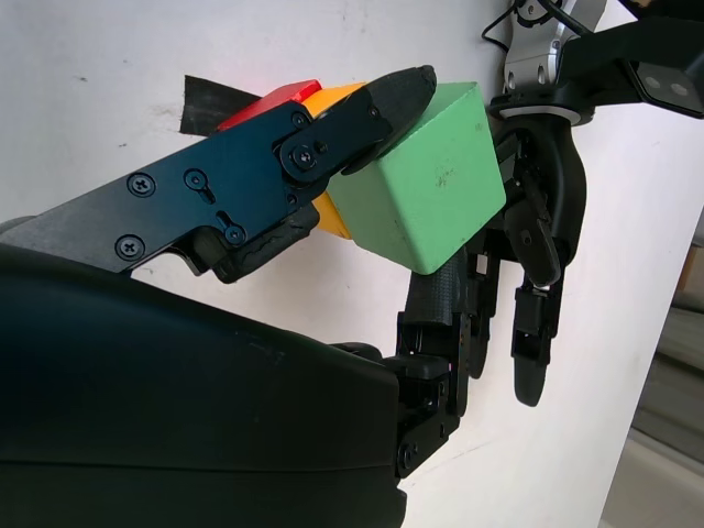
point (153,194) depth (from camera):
7.1 centimetres.
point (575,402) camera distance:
53.6 centimetres.
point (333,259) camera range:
30.0 centimetres.
